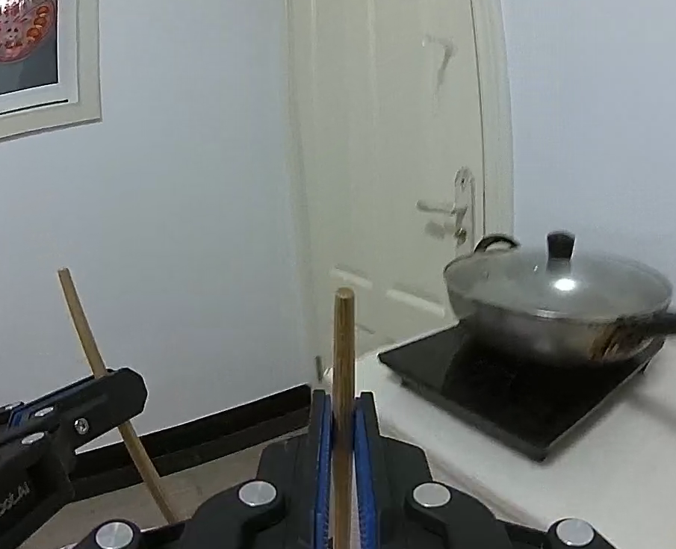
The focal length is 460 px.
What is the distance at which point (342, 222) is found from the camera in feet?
4.89

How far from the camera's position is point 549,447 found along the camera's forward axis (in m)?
0.39

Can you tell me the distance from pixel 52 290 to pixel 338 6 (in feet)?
4.27

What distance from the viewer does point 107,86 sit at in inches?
51.85

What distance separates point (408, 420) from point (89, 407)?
1.486ft

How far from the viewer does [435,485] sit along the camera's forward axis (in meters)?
0.08

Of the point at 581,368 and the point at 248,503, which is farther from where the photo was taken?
the point at 581,368

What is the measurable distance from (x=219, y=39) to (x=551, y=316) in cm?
150.5

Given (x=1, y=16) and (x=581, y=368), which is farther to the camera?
(x=1, y=16)

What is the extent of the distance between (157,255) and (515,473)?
1.40 metres

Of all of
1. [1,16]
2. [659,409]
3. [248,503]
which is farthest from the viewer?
[1,16]

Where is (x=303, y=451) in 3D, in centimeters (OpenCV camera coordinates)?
(-0.7, 3.7, 9.2)

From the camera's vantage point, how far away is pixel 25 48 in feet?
3.92

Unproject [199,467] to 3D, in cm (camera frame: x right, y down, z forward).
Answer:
(-52.3, 72.3, 158.2)

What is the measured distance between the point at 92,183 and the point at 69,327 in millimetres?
499

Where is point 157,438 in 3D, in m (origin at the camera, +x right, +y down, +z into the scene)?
(-0.700, 0.633, 1.618)

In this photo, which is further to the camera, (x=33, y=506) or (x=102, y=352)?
(x=102, y=352)

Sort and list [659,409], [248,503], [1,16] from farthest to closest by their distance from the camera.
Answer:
[1,16] > [659,409] > [248,503]

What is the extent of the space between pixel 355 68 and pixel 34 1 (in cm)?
118.9

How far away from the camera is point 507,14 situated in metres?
0.78

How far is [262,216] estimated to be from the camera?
66.91 inches

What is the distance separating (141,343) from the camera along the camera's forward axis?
154.6cm

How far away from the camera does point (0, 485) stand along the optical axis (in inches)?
2.74
